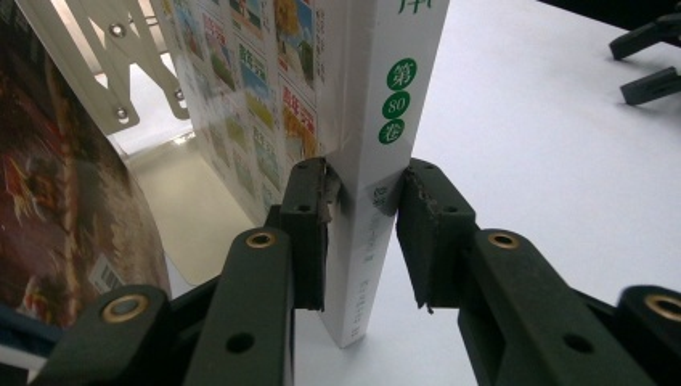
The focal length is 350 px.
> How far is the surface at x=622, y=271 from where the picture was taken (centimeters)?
About 22.3 centimeters.
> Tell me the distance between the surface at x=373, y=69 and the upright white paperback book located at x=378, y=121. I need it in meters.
About 0.013 meters.
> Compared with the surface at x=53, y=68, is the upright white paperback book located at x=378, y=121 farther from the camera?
No.
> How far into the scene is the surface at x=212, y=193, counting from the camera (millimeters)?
About 256 millimeters.
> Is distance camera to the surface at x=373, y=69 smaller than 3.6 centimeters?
No.
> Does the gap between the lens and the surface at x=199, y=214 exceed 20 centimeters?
Yes.
